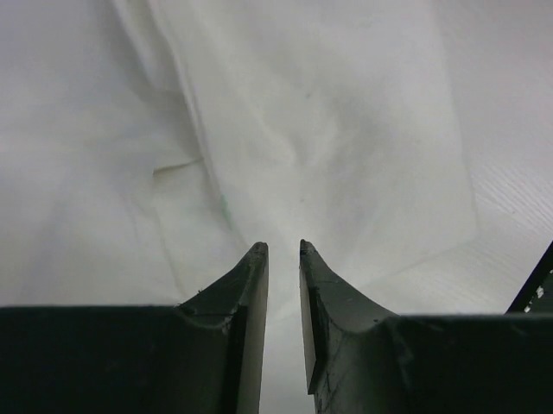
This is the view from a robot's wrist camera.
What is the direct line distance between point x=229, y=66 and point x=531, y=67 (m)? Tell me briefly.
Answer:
Roughly 0.223 metres.
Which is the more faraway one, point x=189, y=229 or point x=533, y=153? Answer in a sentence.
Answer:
Point x=533, y=153 is further.
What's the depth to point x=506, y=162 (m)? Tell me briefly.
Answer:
Around 0.259 metres.
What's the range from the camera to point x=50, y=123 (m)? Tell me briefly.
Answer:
Looks like 0.187 metres.
